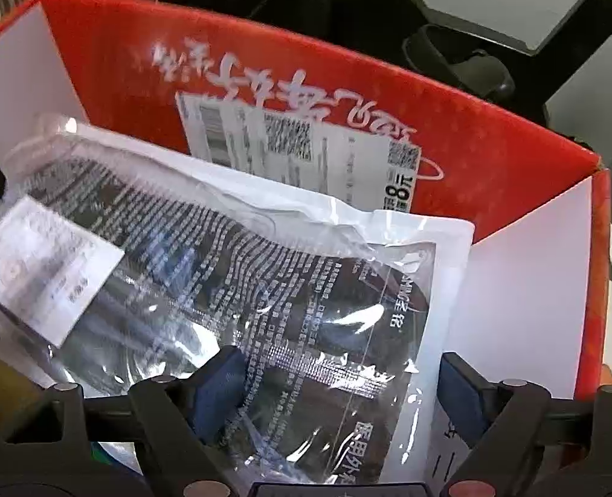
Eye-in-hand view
[INFO] depth to the spot at pixel (456, 172): 19.1 centimeters
[INFO] camera range gap the spot at pixel (570, 38) over the spot at pixel (141, 323): 35.9 centimeters
[INFO] the spot at pixel (141, 323) to the spot at pixel (161, 83) dist: 12.9 centimeters
